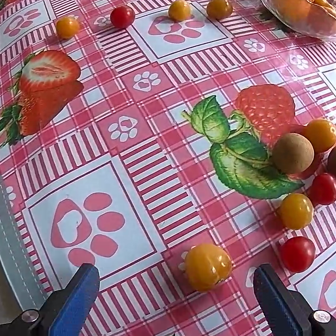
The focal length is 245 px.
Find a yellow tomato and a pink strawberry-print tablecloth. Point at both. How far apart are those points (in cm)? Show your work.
Yellow tomato: pixel (207, 266), depth: about 11.6 cm
Pink strawberry-print tablecloth: pixel (134, 97), depth: about 15.5 cm
Offset in the image plane: about 11.1 cm
Depth offset = 15.5 - 11.6 = 3.9 cm
Total distance = sqrt(offset in the image plane^2 + depth offset^2) = sqrt(11.1^2 + 3.9^2) = 11.8 cm
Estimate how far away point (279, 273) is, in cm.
13.5
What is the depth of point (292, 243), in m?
0.124
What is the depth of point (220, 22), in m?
0.172
